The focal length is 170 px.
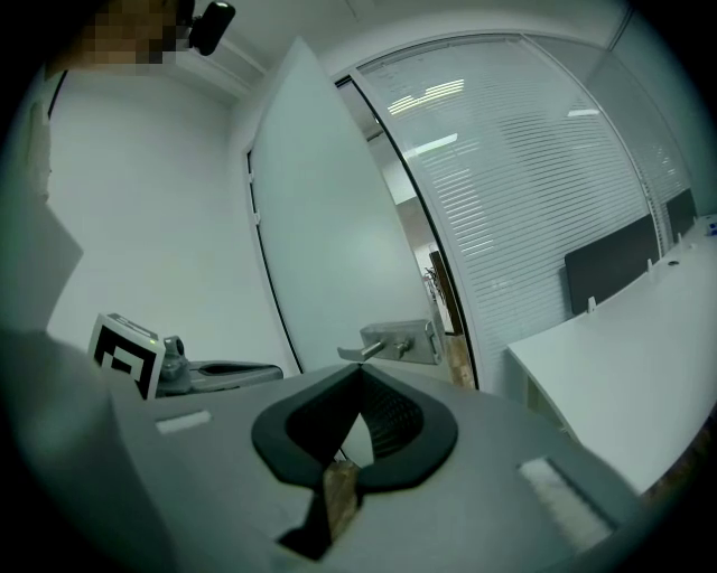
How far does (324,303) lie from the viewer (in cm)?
76.7

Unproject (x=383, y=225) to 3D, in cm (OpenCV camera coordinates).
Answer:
(8.8, -22.1, 63.1)

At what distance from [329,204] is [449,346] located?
0.770 meters

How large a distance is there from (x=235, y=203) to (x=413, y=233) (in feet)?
3.614

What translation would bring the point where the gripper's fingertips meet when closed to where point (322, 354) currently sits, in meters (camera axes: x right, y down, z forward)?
(-0.188, 0.309, 0.698)

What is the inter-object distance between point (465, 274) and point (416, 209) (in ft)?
0.955

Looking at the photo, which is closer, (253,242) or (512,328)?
(512,328)

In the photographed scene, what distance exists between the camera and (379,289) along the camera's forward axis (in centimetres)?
66.3

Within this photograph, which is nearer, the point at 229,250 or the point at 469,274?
the point at 469,274

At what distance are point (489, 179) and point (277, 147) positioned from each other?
1131 millimetres

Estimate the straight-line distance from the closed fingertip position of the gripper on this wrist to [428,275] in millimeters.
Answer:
549

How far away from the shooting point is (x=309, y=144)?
2.373ft

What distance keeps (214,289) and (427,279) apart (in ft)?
3.403

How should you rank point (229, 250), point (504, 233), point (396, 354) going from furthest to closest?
point (229, 250), point (504, 233), point (396, 354)

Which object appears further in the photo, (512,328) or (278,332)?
(278,332)

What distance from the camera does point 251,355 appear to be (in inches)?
31.16

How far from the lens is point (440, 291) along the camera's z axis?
57.7 cm

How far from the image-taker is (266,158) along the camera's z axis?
0.852 meters

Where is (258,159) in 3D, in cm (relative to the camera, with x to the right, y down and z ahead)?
(-68.6, -82.7, 88.2)

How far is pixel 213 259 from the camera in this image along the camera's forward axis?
764mm

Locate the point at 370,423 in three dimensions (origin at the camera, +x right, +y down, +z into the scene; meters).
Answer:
(0.006, 0.088, 0.088)

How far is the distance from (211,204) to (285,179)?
0.522 metres

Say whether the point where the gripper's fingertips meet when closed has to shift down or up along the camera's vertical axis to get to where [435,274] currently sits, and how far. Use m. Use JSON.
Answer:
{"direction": "up", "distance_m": 0.082}

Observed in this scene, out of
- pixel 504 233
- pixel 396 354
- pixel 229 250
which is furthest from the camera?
pixel 229 250

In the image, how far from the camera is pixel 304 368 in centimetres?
87.1

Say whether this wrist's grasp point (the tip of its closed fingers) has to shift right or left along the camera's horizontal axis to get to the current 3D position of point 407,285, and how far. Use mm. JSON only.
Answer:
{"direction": "right", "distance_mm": 181}

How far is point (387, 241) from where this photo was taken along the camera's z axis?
63.2 centimetres
